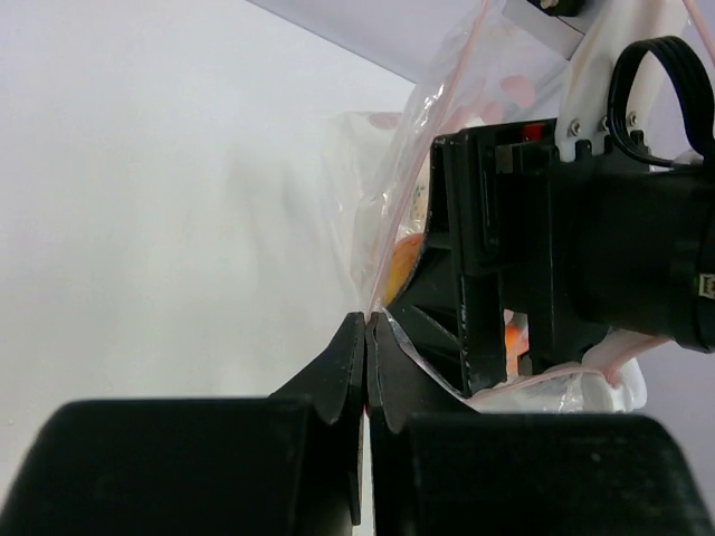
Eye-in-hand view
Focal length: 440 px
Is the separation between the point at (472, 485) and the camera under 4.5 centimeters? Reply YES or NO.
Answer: YES
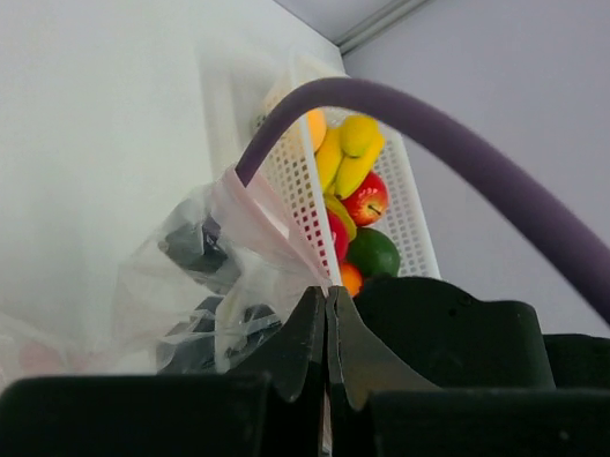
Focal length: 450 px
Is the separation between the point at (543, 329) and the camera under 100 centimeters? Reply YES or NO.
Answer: YES
